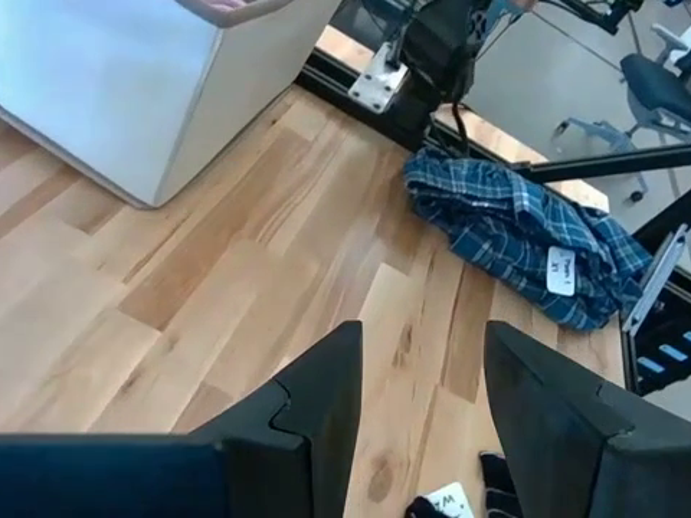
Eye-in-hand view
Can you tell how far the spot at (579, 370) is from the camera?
7.6 cm

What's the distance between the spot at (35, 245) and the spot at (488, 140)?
58.1 cm

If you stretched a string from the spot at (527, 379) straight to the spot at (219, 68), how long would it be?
30.0 cm

